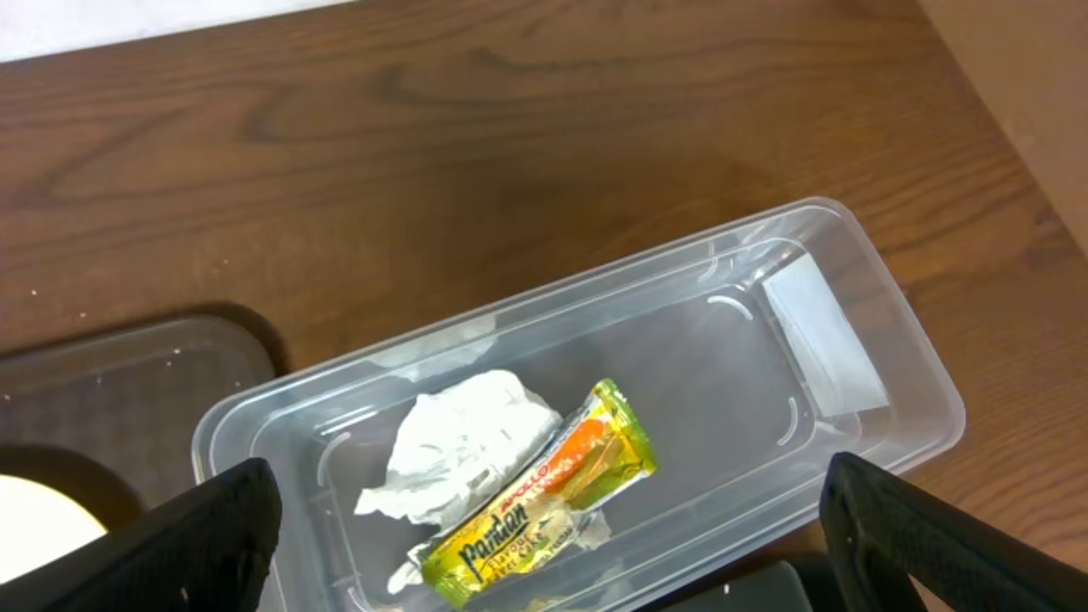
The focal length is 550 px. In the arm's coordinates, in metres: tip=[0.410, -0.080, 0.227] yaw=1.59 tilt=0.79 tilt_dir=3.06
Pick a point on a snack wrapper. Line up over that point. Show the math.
Snack wrapper: pixel (595, 459)
Going straight down, the gripper lands at: (501, 506)
Offset right in the image ≈ 0.046 m
Offset up in the image ≈ 0.023 m
Image right, in the arm's axes = (cos(yaw), sin(yaw)) = (cos(1.59), sin(1.59)) = (-0.019, 1.000)
Image up, in the arm's axes = (-sin(yaw), cos(yaw)) = (-1.000, -0.019)
Move = offset right × image right + offset up × image up = 0.046 × (-0.019, 1.000) + 0.023 × (-1.000, -0.019) = (-0.024, 0.046) m
Goal = tip + move = (0.410, -0.080) + (-0.024, 0.046) = (0.386, -0.034) m
Length of the move = √((-0.024)² + 0.046²) = 0.052 m
Lined up to begin with (within 0.02 m)? 0.052 ≥ 0.02, so no
